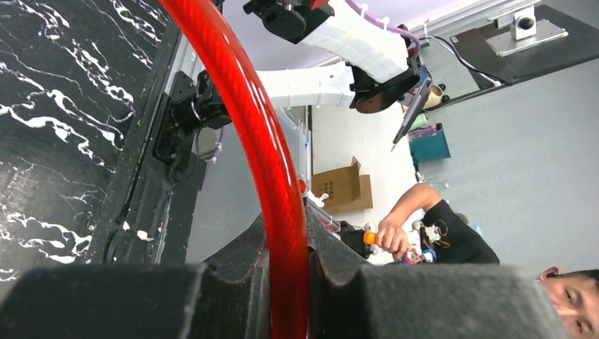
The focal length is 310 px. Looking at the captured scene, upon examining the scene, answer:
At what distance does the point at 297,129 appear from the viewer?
3.422ft

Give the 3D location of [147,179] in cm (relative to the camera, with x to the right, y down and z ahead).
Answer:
(-23.4, 1.1, 48.8)

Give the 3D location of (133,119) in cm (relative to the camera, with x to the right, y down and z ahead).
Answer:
(-25.9, -8.6, 48.8)

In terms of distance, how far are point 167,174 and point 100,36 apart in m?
0.237

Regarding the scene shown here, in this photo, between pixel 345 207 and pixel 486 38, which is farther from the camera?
pixel 345 207

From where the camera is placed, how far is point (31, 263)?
330mm

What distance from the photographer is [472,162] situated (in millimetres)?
2398

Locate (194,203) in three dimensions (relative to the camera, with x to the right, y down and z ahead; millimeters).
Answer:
(-182, 56, 559)

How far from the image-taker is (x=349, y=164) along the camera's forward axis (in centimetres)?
265.2

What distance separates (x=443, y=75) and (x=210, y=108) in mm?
2967

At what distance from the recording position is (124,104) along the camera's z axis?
18.93 inches

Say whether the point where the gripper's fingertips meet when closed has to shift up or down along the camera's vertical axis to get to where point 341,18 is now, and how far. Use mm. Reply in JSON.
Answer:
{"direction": "up", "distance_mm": 195}

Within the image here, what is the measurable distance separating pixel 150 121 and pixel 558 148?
8.699 feet

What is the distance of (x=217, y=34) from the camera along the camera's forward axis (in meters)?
0.081

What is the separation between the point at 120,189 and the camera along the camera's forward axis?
1.451 feet

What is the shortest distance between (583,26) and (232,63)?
0.915 m

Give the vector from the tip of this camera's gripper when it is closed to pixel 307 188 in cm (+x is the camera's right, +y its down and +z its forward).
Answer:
(4.6, 3.5, 82.4)

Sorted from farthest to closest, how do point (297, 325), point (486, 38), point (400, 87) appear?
point (486, 38) > point (400, 87) > point (297, 325)

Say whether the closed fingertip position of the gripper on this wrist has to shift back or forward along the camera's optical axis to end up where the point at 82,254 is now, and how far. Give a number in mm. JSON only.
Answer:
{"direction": "forward", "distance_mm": 228}

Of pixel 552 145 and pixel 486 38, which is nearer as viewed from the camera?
pixel 486 38

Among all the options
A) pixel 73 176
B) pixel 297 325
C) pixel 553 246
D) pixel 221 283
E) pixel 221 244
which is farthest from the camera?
pixel 553 246

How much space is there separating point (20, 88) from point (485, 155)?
2715 mm

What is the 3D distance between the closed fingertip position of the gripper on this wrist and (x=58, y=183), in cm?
36.4

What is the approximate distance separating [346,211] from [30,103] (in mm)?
2161

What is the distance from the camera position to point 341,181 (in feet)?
7.902

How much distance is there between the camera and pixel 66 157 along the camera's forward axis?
15.20 inches

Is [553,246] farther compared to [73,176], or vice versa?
[553,246]
